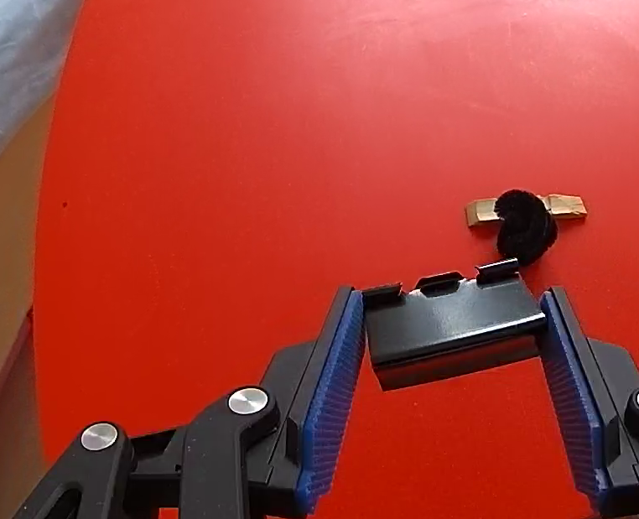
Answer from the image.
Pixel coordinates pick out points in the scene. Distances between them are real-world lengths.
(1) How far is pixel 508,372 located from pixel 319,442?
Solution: 0.142 metres
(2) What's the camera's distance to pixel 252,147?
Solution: 0.272 metres
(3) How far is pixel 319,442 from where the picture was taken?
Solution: 0.081 metres
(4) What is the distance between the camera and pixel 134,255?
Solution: 0.249 metres
